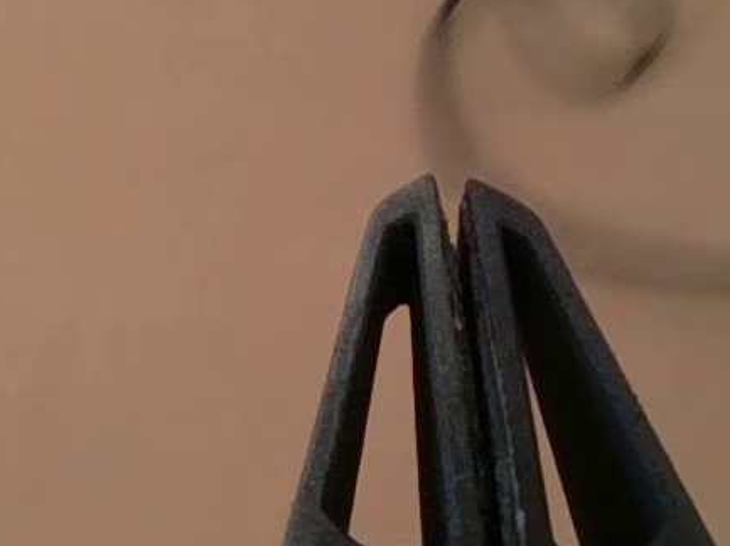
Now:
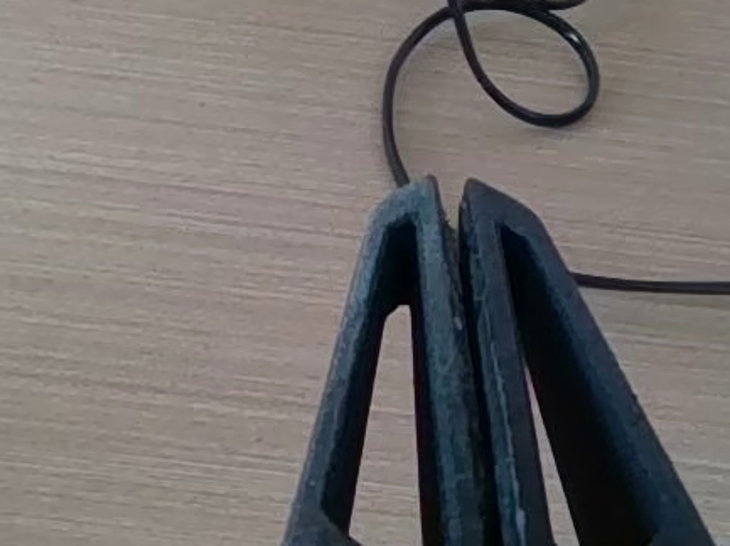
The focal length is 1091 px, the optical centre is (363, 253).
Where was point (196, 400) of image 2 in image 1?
[231, 383]
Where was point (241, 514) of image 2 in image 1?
[276, 508]
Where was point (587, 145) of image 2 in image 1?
[651, 99]
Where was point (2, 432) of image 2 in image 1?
[33, 414]
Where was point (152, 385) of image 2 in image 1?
[186, 365]
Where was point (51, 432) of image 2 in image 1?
[83, 415]
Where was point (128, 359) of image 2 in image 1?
[162, 337]
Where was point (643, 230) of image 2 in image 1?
[707, 197]
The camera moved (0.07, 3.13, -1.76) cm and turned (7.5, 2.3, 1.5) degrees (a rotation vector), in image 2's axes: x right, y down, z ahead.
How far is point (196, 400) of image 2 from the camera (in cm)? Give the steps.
Match in image 1: (231, 383)
Lens distortion: small
With the camera's turn undone = (231, 383) rotated by (-7.5, -2.3, -1.5) degrees = (188, 536)
Shift in y = 536 − 400 = 136 px
Pixels from centre = 536 − 253 = 283 px
Depth = (focal length × move down − pixels from centre × move ahead) / shift = (1091 × 3.13 − 283 × (-1.76)) / 136 = (3414.83 − (-498.08)) / 136 = 3912.91 / 136 = 28.8 cm
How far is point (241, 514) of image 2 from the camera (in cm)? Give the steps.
Match in image 1: (276, 508)
Lens distortion: small
With the camera's turn undone = (276, 508) rotated by (-7.5, -2.3, -1.5) degrees = (236, 669)
Shift in y = 669 − 514 = 155 px
Pixels from centre = 669 − 253 = 416 px
Depth = (focal length × move down − pixels from centre × move ahead) / shift = (1091 × 3.13 − 416 × (-1.76)) / 155 = (3414.83 − (-732.16)) / 155 = 4146.99 / 155 = 26.8 cm
